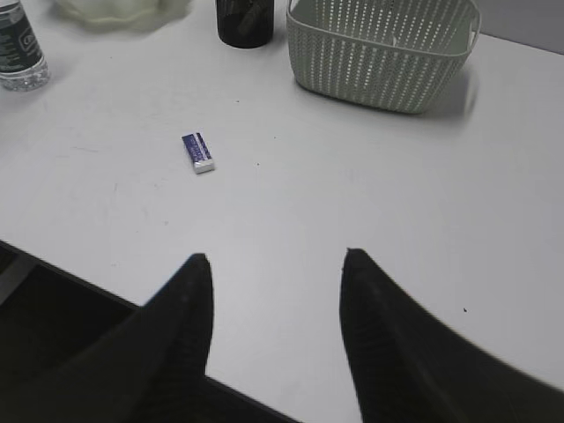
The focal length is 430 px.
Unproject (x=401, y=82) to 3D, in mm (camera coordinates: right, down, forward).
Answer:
(128, -124, 474)

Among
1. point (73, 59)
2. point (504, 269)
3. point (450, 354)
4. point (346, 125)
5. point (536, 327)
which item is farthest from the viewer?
point (73, 59)

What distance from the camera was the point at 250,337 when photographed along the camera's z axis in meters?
0.34

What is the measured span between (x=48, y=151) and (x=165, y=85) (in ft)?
0.50

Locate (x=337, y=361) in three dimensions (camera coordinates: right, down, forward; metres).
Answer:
(0.041, 0.126, 0.331)

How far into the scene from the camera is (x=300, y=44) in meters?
0.48

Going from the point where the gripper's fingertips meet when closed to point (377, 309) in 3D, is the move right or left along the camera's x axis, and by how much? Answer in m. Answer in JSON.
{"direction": "right", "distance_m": 0.020}

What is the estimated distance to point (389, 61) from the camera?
0.46 metres

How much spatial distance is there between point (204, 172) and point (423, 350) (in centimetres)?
38.7

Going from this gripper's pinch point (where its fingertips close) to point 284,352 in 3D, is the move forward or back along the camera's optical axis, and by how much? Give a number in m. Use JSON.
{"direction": "forward", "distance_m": 0.213}

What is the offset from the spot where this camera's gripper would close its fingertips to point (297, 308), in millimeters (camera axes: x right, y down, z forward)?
(12, 68, 235)

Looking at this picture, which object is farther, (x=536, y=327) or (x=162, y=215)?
(x=162, y=215)

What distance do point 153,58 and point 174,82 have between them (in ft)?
0.18

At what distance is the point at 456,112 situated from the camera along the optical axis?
1.717ft

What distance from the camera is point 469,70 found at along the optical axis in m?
0.58

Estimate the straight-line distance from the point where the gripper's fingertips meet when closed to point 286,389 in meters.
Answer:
0.23

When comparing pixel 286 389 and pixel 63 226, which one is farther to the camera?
pixel 63 226

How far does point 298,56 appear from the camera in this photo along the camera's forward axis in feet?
1.64

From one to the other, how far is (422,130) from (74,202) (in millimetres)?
377

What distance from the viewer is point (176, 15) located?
24.56 inches

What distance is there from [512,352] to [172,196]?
32.3cm

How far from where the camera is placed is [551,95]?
551 millimetres

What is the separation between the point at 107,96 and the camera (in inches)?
20.03

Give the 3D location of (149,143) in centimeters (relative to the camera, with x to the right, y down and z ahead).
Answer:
(-14.4, -5.6, 46.6)

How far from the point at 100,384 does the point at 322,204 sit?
36.7 centimetres

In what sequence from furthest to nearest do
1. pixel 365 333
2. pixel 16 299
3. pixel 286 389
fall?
pixel 16 299, pixel 286 389, pixel 365 333

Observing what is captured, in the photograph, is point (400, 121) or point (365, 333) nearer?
point (365, 333)
